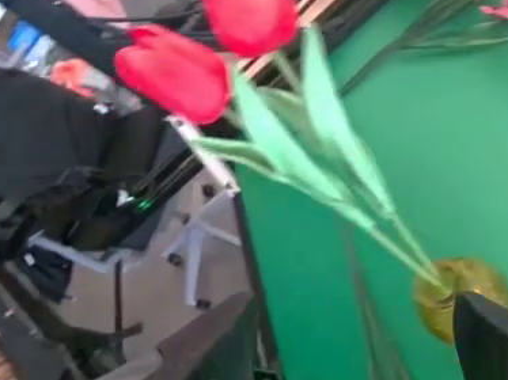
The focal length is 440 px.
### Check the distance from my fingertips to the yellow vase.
7.6 in

